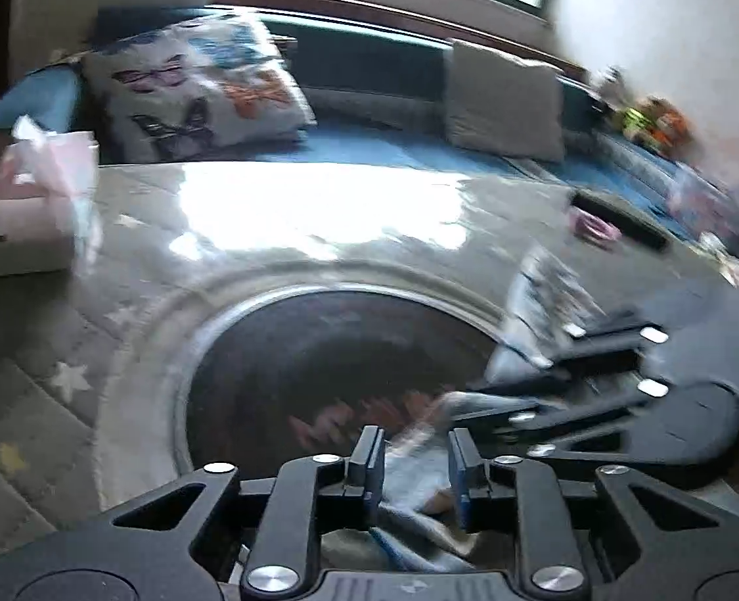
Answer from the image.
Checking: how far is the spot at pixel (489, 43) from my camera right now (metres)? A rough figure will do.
2.45 metres
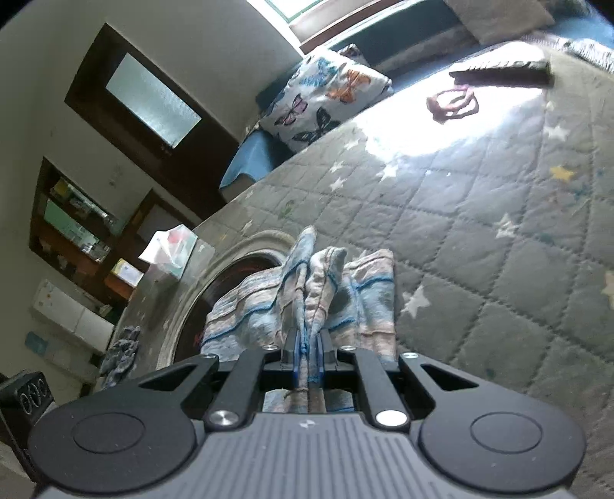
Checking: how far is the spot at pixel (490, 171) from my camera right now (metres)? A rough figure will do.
0.20 metres
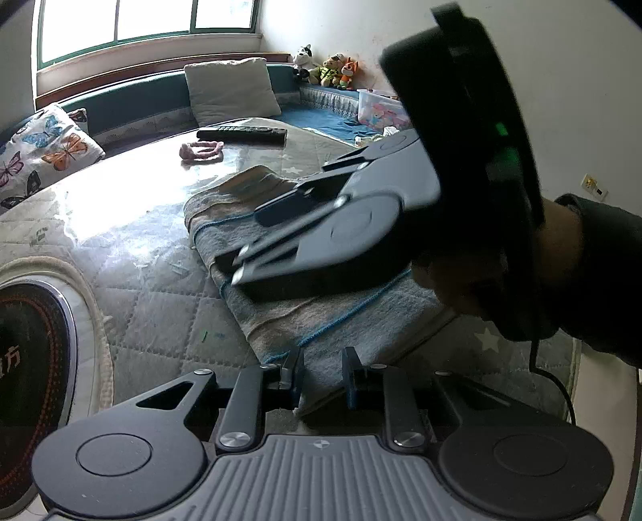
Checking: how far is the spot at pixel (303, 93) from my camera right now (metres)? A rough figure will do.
2.04 metres
